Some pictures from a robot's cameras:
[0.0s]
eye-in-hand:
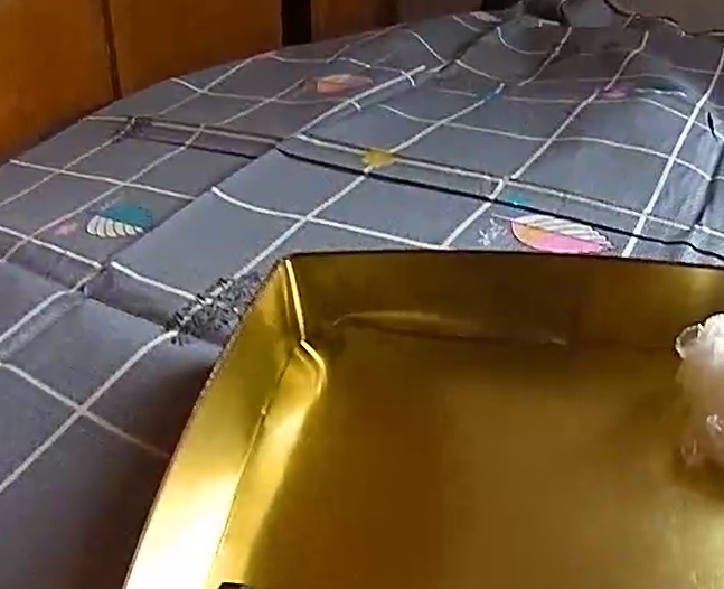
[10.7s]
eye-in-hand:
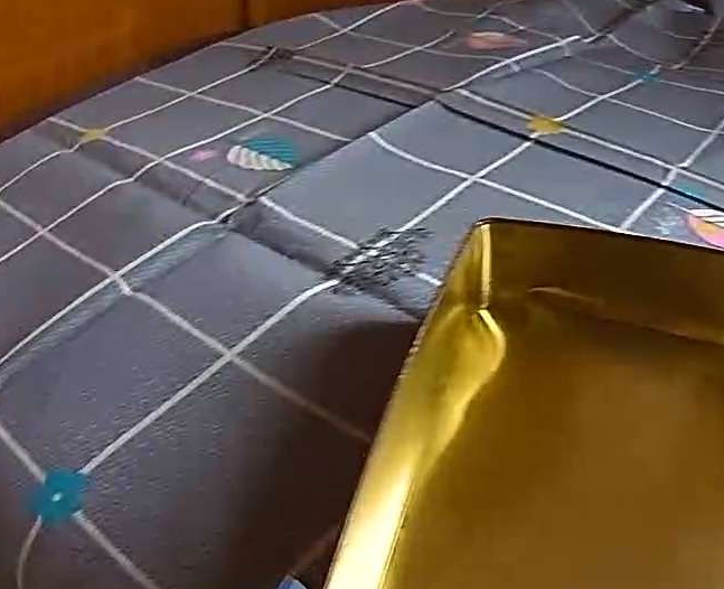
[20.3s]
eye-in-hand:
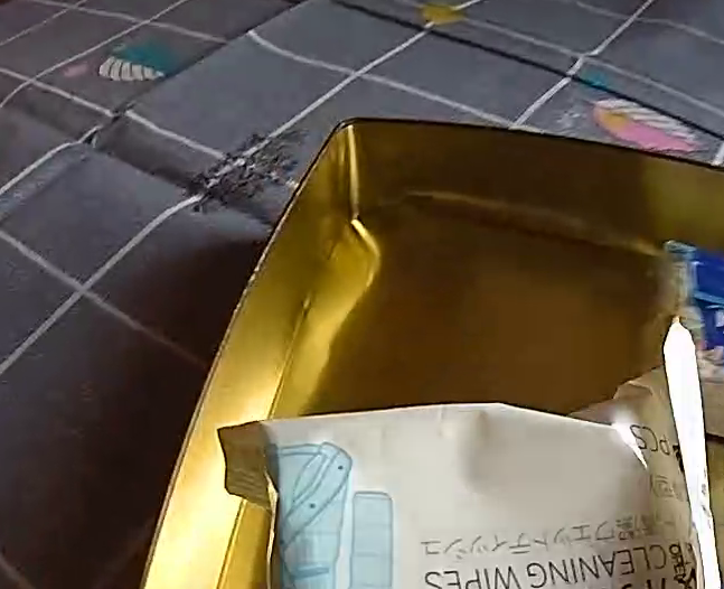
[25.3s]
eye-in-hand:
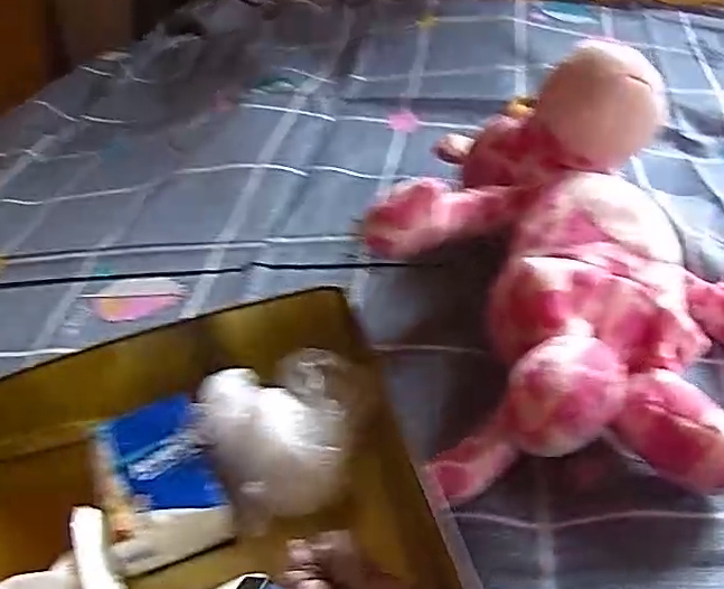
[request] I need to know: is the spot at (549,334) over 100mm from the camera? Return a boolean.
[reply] true
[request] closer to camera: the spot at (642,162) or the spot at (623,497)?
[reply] Looking at the spot at (642,162) and the spot at (623,497), the camera sits closer to the spot at (623,497).
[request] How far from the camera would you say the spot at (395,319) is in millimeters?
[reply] The spot at (395,319) is at a depth of 381mm.
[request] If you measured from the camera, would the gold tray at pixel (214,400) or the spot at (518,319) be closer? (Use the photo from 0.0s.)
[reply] Of the gold tray at pixel (214,400) and the spot at (518,319), the one in front from the camera's view is the gold tray at pixel (214,400).
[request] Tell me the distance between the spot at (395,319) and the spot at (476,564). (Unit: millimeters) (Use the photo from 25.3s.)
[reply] A straight line from the spot at (395,319) to the spot at (476,564) would be 158mm long.
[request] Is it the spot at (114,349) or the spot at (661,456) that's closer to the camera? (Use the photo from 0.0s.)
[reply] Measured from the camera, the closer of the spot at (114,349) and the spot at (661,456) is the spot at (661,456).
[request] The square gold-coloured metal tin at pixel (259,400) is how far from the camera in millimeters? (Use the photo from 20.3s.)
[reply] From the lens, the square gold-coloured metal tin at pixel (259,400) is about 220mm away.
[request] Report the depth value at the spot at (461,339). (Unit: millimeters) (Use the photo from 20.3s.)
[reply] From where the picture was taken, the spot at (461,339) is about 252mm away.
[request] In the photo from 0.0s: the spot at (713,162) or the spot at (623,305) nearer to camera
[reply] Of the two, the spot at (713,162) and the spot at (623,305), the one nearest the camera is the spot at (623,305).
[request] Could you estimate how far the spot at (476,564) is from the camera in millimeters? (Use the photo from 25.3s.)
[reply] The camera's distance to the spot at (476,564) comes out to 255mm.
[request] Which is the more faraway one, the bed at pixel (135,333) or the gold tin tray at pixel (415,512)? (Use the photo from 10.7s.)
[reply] When the bed at pixel (135,333) and the gold tin tray at pixel (415,512) are compared by camera distance, the farther is the bed.
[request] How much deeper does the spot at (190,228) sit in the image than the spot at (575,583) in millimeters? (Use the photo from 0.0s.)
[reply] The depth of the spot at (190,228) exceeds that of the spot at (575,583) by 251mm.
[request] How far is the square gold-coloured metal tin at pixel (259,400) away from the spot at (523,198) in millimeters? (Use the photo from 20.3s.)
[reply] Measured point to point, the square gold-coloured metal tin at pixel (259,400) and the spot at (523,198) are 140mm apart.
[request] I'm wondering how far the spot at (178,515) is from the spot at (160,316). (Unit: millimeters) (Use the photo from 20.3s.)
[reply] A straight line from the spot at (160,316) to the spot at (178,515) would be 124mm long.
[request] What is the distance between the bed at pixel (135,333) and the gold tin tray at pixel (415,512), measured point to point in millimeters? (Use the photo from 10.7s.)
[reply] Taking depth into account, the bed at pixel (135,333) and the gold tin tray at pixel (415,512) are 175mm apart.
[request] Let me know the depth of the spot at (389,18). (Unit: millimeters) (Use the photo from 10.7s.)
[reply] Judging by eye, the spot at (389,18) is 728mm from the camera.
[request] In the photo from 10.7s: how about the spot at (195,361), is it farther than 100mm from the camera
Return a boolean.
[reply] true
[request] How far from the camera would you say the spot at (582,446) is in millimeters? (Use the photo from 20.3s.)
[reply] The photo places the spot at (582,446) at a depth of 103mm.
